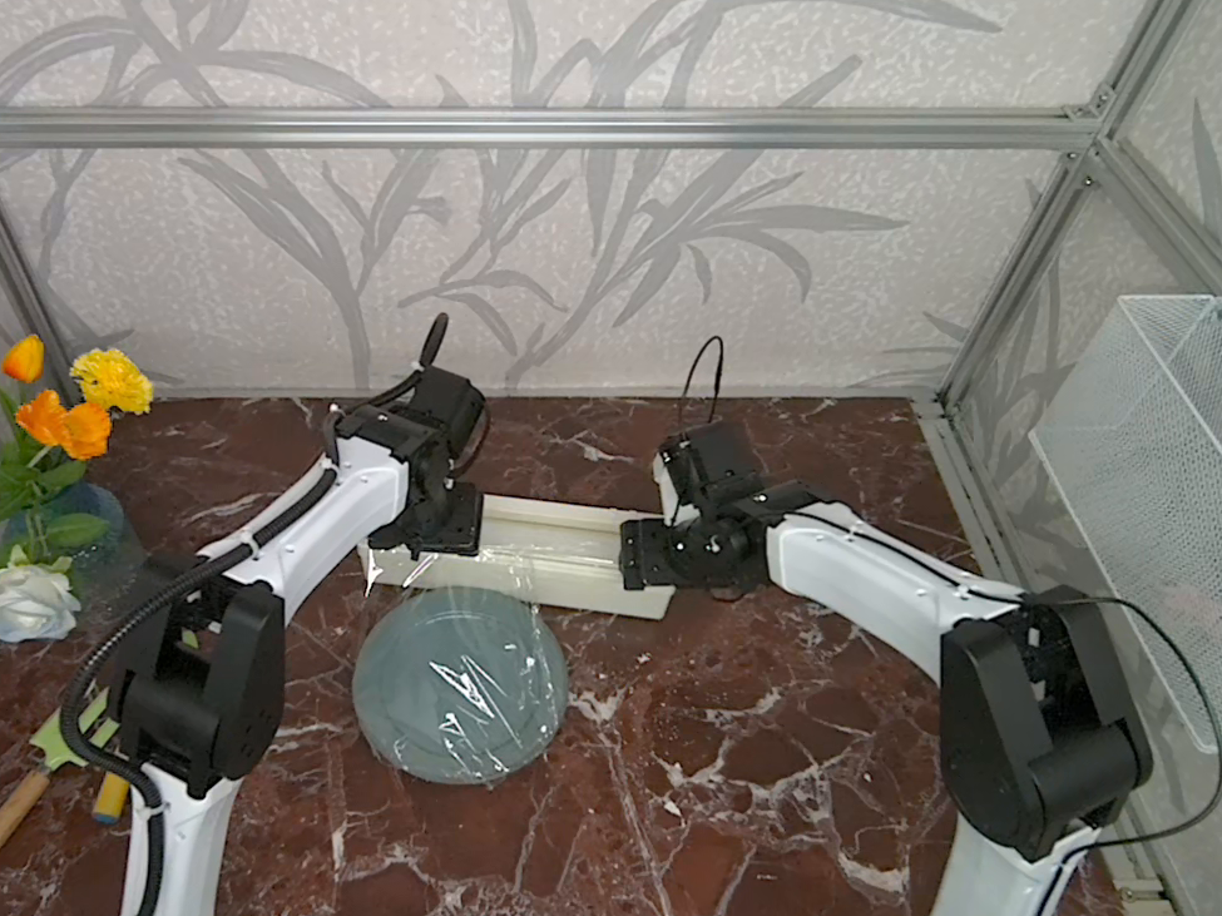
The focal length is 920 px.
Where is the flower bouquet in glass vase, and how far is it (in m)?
(35, 483), 0.854 m
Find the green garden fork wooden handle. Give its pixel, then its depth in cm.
(25, 793), 88.0 cm
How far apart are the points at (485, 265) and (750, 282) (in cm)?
33.0
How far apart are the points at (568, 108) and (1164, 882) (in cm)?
96.4
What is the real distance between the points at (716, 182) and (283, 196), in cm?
48.8
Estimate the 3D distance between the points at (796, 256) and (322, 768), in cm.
80.2
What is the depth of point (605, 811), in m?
0.88
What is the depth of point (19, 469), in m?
0.79
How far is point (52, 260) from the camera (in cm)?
110.2
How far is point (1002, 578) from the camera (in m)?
1.08
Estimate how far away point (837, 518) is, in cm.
66.7
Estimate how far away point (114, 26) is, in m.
0.90
